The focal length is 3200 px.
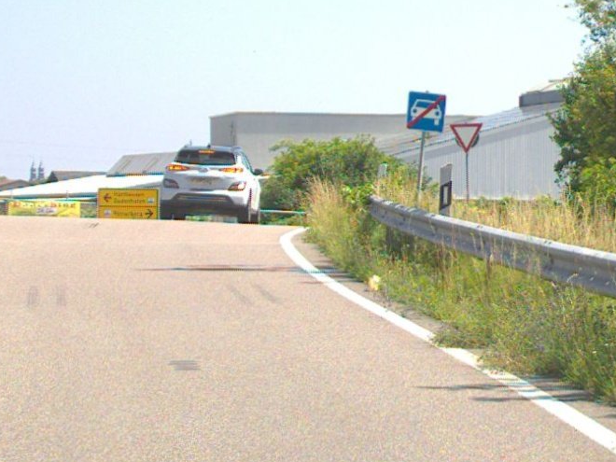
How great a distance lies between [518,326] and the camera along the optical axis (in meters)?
23.5

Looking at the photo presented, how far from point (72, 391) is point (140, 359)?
2475 millimetres

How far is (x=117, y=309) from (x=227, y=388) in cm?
839

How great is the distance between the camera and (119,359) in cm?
2203

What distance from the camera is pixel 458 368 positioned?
836 inches

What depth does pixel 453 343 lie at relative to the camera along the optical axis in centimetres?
2383

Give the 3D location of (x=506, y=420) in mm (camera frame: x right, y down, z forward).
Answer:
(1092, 1035, 17596)

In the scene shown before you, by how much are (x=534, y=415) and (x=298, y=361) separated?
4381 mm

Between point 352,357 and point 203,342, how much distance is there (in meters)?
2.28

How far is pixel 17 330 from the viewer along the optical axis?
82.9ft

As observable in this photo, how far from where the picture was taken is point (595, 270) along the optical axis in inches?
936

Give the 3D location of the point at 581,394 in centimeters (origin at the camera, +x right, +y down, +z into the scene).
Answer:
(163, 97, 1912)

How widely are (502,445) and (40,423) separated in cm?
281

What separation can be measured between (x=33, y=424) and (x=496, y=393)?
10.5ft

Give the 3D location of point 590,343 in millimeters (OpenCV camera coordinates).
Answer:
(1827, 723, 20672)

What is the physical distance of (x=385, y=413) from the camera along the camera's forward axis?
59.2ft

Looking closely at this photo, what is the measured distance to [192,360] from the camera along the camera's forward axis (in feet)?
72.5

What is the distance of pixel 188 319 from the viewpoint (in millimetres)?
26506
